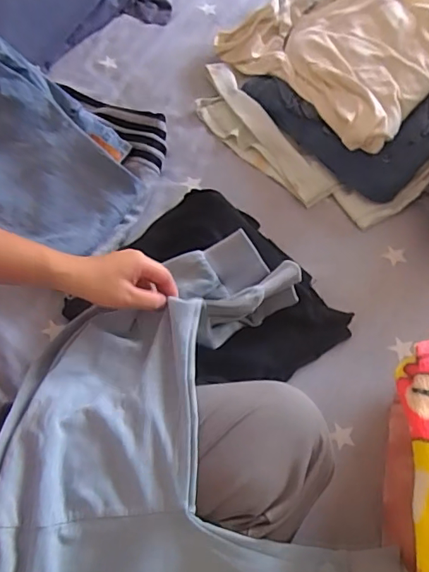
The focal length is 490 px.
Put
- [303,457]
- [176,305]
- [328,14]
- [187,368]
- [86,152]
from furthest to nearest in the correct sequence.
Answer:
[328,14] > [86,152] > [176,305] > [187,368] > [303,457]

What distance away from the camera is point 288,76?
75.5cm

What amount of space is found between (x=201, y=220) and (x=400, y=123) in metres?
0.285

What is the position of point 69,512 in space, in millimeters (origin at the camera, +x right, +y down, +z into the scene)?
(-127, 199, 404)

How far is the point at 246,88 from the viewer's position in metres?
0.785

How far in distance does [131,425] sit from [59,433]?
0.066m

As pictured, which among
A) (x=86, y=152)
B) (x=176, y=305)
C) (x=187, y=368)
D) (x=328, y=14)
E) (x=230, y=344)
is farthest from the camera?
(x=328, y=14)

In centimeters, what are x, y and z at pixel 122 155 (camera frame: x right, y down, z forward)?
(-12.5, -17.1, 69.5)

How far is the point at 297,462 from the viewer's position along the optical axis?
409 mm

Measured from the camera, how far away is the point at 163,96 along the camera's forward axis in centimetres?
80.7

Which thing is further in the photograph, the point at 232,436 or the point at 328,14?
the point at 328,14

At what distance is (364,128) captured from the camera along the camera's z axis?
0.654 metres

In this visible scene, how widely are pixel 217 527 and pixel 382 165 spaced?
517 mm

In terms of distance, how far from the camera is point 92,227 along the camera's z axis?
2.117 feet

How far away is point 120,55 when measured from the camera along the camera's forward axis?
83.8cm

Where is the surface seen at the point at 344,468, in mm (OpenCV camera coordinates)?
(151, 214, 542)

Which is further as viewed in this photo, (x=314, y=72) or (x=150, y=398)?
(x=314, y=72)

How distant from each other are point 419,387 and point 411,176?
37.3 centimetres

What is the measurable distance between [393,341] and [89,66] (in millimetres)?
639

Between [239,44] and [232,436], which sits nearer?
[232,436]

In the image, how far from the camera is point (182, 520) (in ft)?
1.282

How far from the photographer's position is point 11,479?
0.401 m

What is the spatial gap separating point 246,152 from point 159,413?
44.5cm
